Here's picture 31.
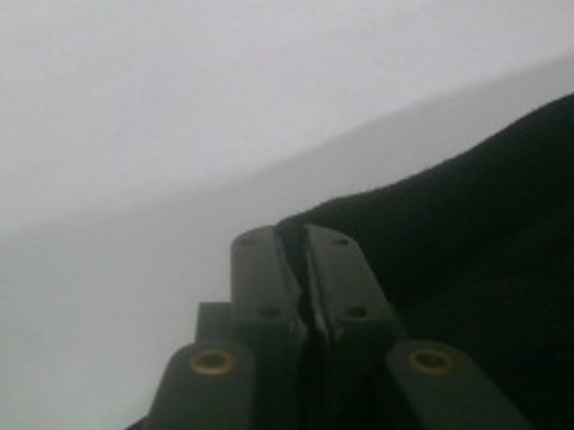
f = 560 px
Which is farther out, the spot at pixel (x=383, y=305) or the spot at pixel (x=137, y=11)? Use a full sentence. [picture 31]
Of the spot at pixel (x=383, y=305) and the spot at pixel (x=137, y=11), the more distant from the viewpoint is the spot at pixel (x=137, y=11).
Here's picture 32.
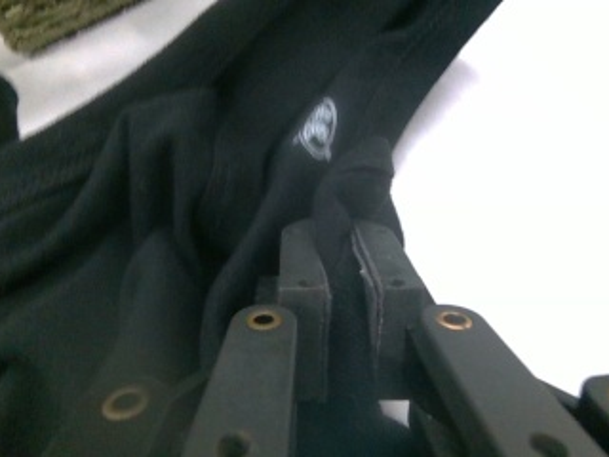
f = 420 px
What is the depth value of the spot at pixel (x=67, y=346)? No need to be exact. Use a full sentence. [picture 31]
The spot at pixel (x=67, y=346) appears at a camera distance of 139 millimetres.
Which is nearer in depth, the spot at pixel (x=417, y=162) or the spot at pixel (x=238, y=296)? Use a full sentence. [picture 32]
When the spot at pixel (x=417, y=162) and the spot at pixel (x=238, y=296) are compared by distance to the camera, the closer is the spot at pixel (x=238, y=296).
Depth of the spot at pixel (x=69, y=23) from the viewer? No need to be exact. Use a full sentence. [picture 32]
The distance from the camera to the spot at pixel (x=69, y=23) is 224 millimetres.
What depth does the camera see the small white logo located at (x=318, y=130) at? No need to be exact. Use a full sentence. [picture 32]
The camera depth at the small white logo located at (x=318, y=130) is 129 millimetres.
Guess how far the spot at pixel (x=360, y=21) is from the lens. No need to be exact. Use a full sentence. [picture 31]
By my estimate, the spot at pixel (x=360, y=21) is 226 millimetres from the camera.
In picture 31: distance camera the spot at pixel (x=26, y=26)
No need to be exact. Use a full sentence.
The distance between the lens and the spot at pixel (x=26, y=26) is 179 millimetres.
